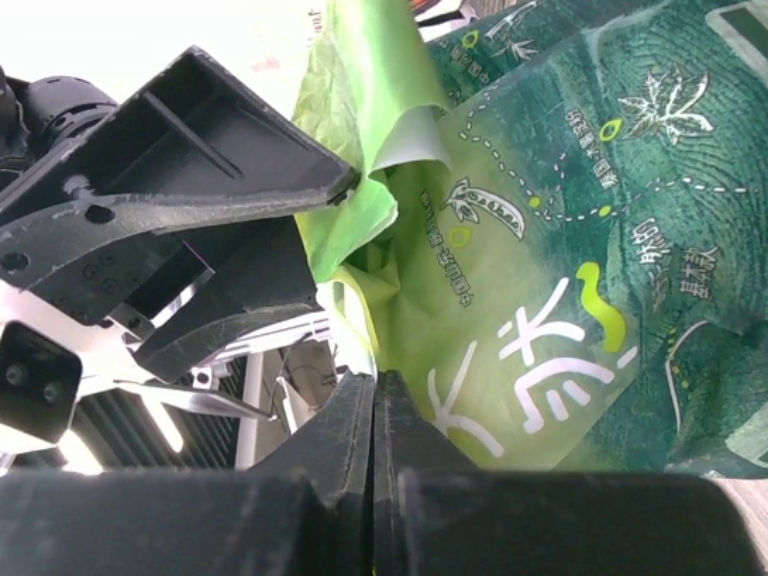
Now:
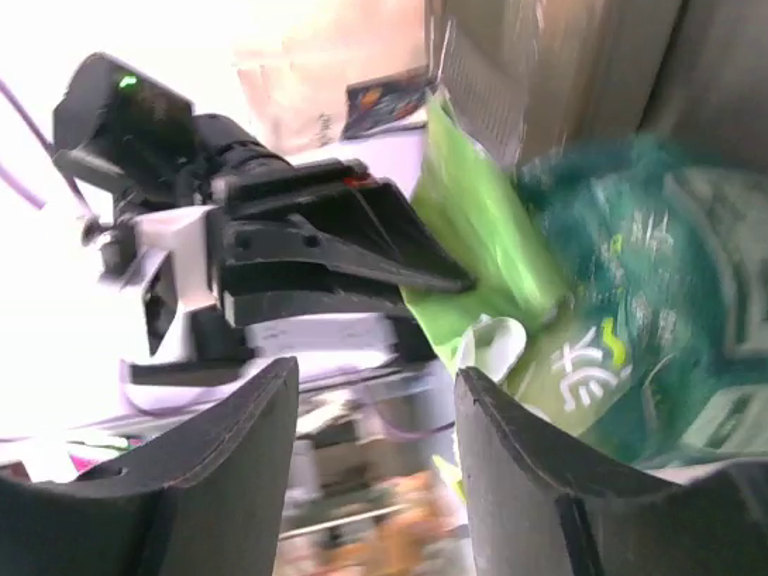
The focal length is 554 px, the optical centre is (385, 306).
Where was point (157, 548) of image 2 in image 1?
on the gripper
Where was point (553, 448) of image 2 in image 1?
on the gripper
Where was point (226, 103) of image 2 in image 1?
[198, 13]
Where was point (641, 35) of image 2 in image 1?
out of view
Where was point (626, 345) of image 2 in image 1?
[625, 314]
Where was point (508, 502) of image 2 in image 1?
on the gripper
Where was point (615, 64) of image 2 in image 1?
out of view
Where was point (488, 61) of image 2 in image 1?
out of view
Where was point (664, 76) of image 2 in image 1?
out of view
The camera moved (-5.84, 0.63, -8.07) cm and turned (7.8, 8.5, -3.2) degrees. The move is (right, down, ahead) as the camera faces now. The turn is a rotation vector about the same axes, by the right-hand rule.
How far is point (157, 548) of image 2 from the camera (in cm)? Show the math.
Match in image 1: it moves with the camera, so can't triangulate
Depth by eye ≈ 5.8 cm
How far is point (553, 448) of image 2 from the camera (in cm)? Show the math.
Match in image 1: it moves with the camera, so can't triangulate
Depth by eye ≈ 8.7 cm
